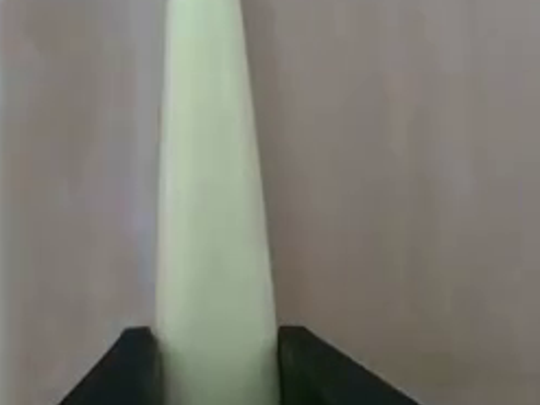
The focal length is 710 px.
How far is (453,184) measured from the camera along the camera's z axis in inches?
4.89

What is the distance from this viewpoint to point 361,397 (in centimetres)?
8.3

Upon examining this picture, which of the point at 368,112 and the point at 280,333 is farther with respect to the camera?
the point at 368,112

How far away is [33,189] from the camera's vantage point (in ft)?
0.434

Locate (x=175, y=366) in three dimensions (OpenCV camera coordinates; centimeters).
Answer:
(-1.4, 2.5, 10.5)

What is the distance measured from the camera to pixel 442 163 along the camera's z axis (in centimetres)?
12.5

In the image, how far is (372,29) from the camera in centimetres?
12.8

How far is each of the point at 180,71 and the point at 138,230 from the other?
31 mm

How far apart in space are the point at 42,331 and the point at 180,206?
42 millimetres

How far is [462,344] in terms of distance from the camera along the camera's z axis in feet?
0.400

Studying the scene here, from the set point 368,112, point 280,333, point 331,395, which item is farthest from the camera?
point 368,112

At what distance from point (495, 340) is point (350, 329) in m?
0.023

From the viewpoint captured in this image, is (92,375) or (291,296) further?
(291,296)

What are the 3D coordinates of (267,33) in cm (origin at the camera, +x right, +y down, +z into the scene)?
(-0.1, -3.0, 13.0)

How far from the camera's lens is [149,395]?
8.2 cm

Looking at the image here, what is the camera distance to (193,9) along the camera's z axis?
0.119 m

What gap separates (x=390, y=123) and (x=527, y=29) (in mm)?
26
